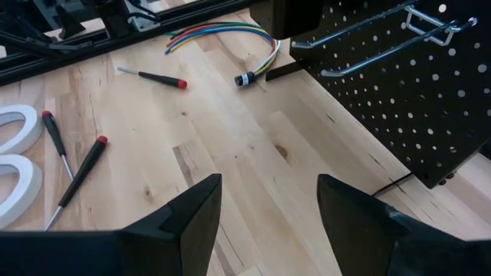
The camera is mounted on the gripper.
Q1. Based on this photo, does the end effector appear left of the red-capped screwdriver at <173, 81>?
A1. no

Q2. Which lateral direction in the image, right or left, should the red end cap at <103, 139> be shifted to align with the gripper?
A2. right

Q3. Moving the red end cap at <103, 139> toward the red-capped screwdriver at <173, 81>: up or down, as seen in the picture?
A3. up

